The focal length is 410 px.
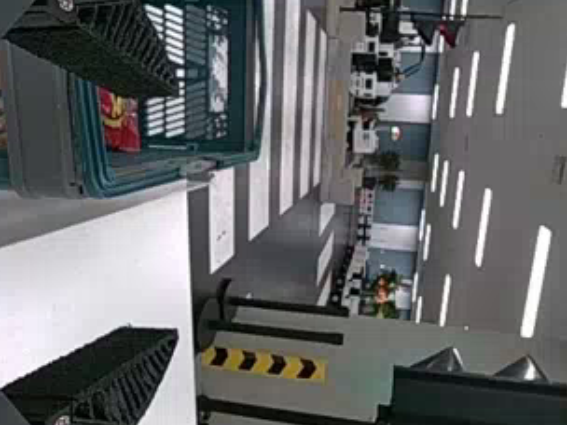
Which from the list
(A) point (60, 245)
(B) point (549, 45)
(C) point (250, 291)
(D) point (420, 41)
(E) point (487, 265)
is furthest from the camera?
(D) point (420, 41)

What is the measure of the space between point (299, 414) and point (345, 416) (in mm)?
949

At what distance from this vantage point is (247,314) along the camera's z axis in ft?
10.54

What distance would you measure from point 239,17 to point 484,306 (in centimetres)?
614.9

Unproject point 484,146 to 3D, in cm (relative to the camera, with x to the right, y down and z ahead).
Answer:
(338.6, -112.3, 649.5)

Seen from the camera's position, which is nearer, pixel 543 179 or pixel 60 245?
pixel 60 245

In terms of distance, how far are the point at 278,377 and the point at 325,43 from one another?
487.8 cm

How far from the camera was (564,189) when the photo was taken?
11.246ft

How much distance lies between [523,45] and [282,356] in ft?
16.26

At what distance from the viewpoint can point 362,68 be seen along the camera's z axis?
8687 mm

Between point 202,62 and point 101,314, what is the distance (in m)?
0.32

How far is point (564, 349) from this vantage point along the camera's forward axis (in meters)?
2.63

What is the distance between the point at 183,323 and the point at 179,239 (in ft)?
0.48

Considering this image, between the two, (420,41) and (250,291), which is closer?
(250,291)

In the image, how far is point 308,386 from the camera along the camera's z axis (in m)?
2.52

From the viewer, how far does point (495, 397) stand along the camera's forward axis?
1554mm

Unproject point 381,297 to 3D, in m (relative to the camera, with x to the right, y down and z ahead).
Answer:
(2.597, 2.247, 10.481)

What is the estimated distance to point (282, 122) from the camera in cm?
401.8

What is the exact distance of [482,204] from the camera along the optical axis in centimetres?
624.0

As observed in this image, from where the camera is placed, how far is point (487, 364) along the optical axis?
8.168ft

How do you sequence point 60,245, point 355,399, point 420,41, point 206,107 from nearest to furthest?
point 60,245 → point 206,107 → point 355,399 → point 420,41

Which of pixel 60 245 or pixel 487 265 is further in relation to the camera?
pixel 487 265

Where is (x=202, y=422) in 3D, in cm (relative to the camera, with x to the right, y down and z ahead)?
(-49.9, 131.3, 258.2)
